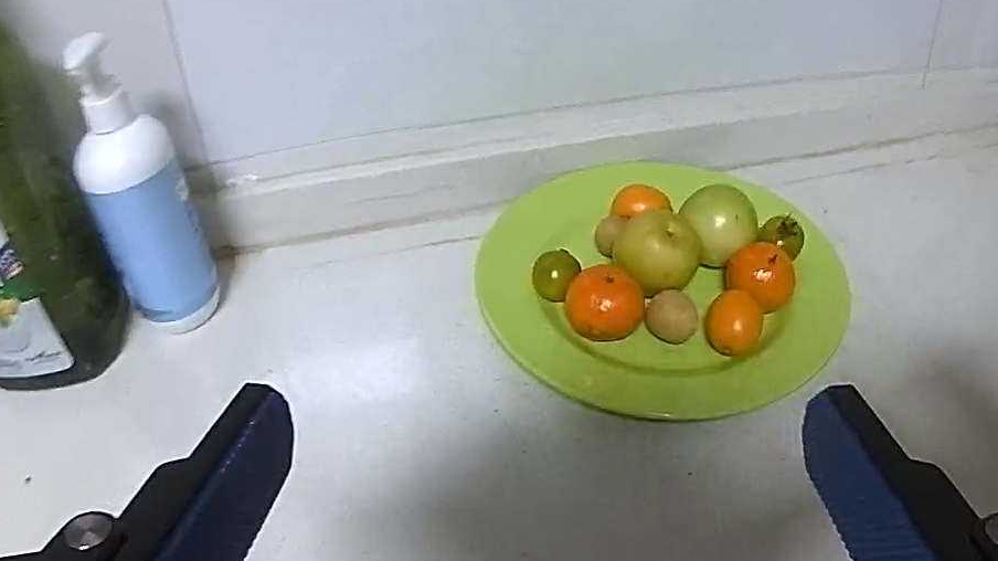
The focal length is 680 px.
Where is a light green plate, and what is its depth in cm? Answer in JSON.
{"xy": [638, 373], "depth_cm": 33.3}
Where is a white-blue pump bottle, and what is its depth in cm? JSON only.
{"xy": [128, 175], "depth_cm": 30.3}
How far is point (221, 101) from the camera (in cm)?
38.9
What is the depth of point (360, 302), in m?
0.396
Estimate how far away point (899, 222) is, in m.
0.453
